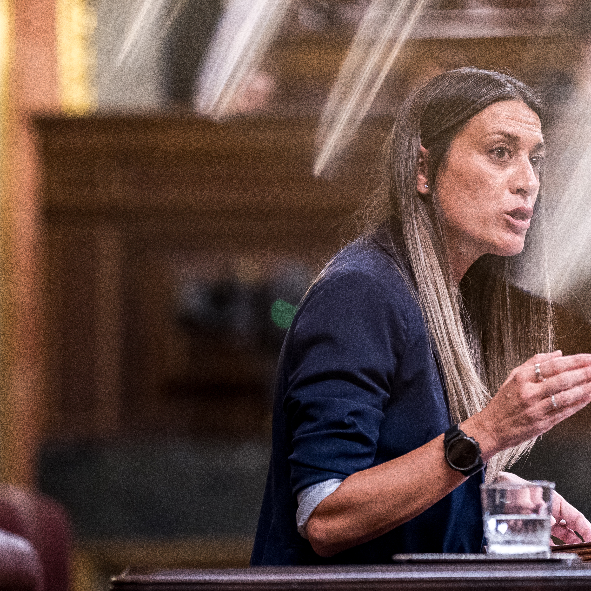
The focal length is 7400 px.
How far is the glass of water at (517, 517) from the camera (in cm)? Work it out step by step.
Edge pixels: (482, 517), (551, 517)
Real size ≈ 7.5 cm
Size in pixels = 551 − 482 = 69 px
Distance = focal length × real size / size in pixels = 7400 × 7.5 / 69 = 804.3 cm
